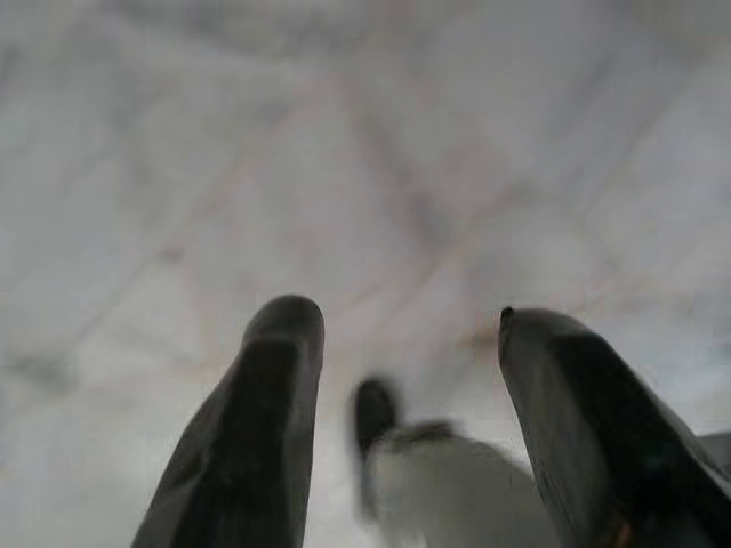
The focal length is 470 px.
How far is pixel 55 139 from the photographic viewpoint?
75.4 centimetres

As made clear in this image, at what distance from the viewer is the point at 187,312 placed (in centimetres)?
66.4

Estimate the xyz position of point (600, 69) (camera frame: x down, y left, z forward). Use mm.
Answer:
(-353, -405, 796)

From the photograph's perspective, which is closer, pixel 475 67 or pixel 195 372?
pixel 195 372

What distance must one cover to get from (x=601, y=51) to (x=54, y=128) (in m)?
0.94

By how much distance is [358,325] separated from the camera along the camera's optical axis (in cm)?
67.2

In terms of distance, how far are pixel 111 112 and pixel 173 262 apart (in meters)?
0.29

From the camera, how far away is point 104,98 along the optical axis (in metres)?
0.76

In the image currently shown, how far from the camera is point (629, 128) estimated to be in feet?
2.58

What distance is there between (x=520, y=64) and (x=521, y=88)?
0.04 meters

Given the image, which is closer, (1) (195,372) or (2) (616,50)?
(1) (195,372)

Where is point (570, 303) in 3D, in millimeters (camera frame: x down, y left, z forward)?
(48, -311, 706)

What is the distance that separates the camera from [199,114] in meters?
0.74

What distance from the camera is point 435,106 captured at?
0.77 meters

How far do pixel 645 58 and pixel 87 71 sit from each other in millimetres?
954

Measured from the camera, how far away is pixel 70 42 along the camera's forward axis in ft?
2.51

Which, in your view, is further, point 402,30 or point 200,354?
point 402,30

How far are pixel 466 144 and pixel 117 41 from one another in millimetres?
605

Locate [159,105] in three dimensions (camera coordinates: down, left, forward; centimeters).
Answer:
(-27.0, 33.9, 74.6)

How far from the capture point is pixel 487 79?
0.79m

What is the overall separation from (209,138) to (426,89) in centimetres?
36.5
